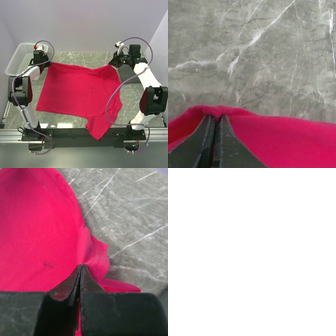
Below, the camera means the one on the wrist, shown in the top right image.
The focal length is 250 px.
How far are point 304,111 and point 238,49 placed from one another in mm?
104

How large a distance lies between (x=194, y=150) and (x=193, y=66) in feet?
0.54

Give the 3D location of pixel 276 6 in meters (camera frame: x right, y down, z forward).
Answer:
(0.027, -0.087, 0.291)

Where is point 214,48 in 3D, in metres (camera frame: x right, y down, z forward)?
(-0.038, -0.036, 0.255)

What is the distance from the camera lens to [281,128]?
0.27 m

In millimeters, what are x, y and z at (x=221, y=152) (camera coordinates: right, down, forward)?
(-11, 24, 87)

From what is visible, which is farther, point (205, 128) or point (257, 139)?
point (257, 139)

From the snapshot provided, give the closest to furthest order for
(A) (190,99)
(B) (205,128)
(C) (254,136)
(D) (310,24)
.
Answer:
1. (B) (205,128)
2. (A) (190,99)
3. (C) (254,136)
4. (D) (310,24)

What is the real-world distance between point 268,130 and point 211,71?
0.09m

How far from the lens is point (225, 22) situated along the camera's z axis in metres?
0.26

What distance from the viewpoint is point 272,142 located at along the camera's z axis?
268mm

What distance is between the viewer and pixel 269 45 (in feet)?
0.93

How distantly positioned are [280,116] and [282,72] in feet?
0.16

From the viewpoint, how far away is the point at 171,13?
0.24 m

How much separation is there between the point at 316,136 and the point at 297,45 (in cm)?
10.6

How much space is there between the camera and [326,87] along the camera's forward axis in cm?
31.0

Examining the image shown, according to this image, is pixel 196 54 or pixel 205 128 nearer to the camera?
pixel 205 128

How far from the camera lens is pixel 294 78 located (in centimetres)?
29.2

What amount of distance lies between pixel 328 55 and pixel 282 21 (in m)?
0.07

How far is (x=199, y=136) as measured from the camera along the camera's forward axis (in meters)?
0.10

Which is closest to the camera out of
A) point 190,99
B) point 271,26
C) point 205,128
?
point 205,128

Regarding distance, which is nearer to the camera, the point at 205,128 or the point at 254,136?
the point at 205,128

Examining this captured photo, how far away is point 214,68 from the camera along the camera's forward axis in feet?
0.83
